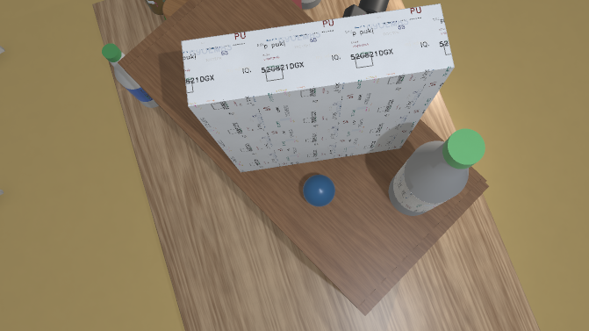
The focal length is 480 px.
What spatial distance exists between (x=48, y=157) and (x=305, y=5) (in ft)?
4.103

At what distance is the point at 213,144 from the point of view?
0.635 metres

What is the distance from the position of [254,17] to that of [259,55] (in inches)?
12.32

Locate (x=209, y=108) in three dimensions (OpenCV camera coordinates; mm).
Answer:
(-67, -45, 387)

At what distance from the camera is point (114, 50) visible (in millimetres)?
912

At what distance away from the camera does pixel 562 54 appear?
1.862 metres

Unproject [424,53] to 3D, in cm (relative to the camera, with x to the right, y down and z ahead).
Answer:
(10.1, -8.7, 37.6)

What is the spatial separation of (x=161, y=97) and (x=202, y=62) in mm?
289

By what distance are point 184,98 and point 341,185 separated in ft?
0.776

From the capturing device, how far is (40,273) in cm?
178.4

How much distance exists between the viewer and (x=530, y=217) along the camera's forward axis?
5.694 ft

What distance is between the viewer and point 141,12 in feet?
3.886

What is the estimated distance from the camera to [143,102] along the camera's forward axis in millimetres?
1097

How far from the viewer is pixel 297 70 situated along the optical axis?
378mm

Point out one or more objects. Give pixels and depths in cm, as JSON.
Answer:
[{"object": "bottle", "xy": [435, 172], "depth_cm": 43.4}, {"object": "box", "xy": [318, 85], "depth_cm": 37.4}, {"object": "ball", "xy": [319, 190], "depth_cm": 57.5}]
